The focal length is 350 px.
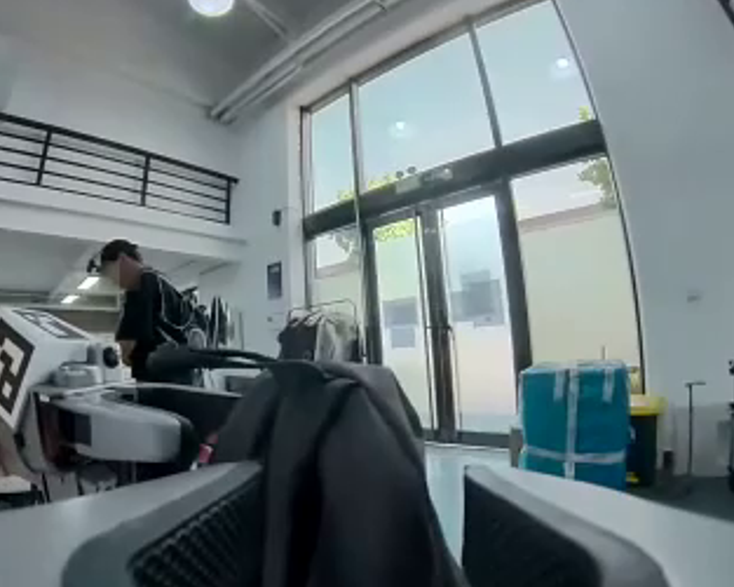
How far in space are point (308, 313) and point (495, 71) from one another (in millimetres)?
3136

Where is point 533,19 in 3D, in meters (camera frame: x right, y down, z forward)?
(1.608, -2.639, 2.735)

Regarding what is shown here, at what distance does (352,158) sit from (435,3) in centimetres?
188.2

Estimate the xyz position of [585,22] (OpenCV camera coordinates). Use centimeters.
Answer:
(182.9, -227.0, 226.0)

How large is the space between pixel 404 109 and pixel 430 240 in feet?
5.01

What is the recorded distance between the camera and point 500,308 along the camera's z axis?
2.93 m

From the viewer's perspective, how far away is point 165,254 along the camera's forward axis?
4.02 metres

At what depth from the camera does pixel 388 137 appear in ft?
12.05

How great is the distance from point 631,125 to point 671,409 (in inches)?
80.18

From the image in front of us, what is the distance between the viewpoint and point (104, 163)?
11.063ft

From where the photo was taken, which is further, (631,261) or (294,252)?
(294,252)

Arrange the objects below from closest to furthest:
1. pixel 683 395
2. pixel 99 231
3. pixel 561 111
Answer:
pixel 683 395 < pixel 561 111 < pixel 99 231

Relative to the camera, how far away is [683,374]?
1875 millimetres

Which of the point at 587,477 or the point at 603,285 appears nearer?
the point at 587,477

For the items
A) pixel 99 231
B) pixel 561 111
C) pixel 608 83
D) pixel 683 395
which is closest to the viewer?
pixel 683 395

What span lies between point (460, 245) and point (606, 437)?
2080 millimetres

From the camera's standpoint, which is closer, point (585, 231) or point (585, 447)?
point (585, 447)

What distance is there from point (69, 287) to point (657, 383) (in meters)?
7.45

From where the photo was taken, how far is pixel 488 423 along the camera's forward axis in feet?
9.63

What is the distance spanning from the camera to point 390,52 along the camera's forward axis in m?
3.57

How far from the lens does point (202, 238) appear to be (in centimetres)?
423.2

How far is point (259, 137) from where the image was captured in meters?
4.51

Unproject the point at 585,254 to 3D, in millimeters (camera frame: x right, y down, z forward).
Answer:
(1726, -302, 2545)
